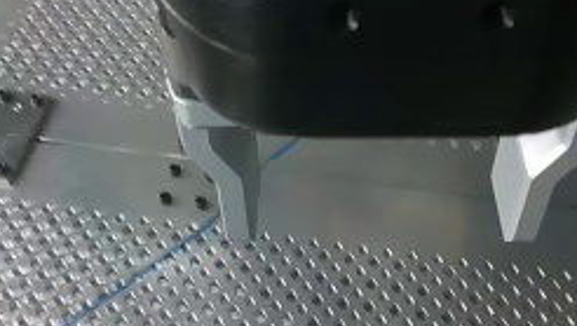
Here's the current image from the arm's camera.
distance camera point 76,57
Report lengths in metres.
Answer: 0.702 m.
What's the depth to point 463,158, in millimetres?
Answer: 621 mm.
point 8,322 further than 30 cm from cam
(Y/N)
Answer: Y.
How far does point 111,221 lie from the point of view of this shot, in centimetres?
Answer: 58.3 cm.
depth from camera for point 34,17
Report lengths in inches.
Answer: 29.0 in.
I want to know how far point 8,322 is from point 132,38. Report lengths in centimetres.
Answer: 30.9 cm.
